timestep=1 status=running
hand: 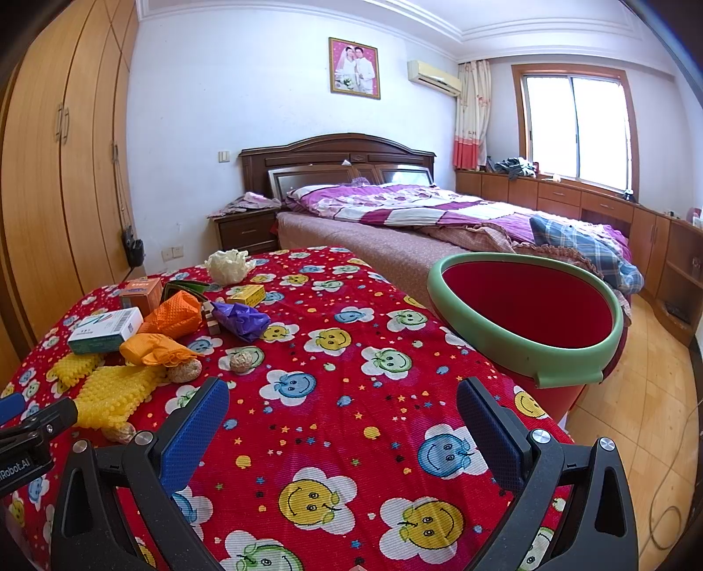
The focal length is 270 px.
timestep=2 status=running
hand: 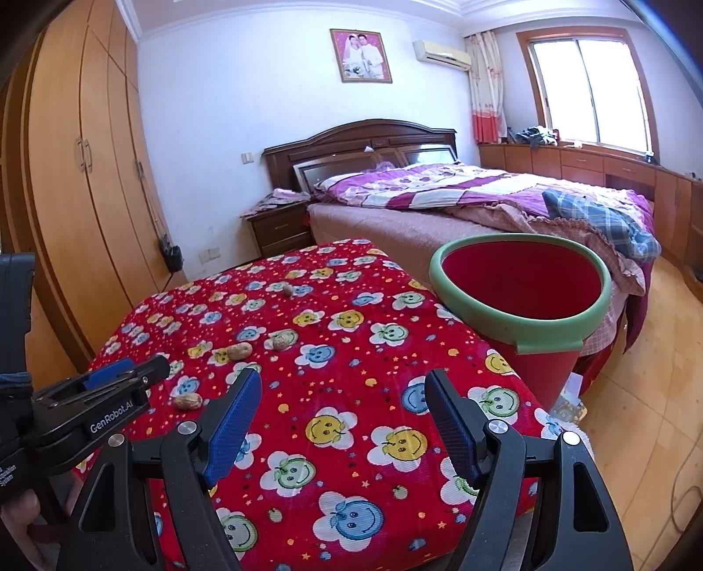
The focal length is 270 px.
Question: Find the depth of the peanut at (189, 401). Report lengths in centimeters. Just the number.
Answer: 20.8

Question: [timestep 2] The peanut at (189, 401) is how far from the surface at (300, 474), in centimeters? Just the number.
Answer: 13.2

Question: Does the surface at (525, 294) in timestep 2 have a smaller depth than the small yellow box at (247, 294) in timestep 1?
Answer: No

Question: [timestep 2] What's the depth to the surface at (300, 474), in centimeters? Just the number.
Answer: 14.6

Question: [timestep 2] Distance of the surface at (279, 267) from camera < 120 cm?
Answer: Yes

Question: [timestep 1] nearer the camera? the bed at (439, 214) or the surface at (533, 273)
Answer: surface at (533, 273)

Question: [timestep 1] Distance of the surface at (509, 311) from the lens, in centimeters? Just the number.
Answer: 36.5

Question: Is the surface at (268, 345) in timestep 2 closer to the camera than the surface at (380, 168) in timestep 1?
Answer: Yes

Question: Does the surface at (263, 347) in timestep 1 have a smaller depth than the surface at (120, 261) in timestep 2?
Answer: Yes

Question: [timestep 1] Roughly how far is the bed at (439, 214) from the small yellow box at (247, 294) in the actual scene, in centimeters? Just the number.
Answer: 87.8

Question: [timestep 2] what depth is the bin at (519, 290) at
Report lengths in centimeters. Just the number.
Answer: 38.9

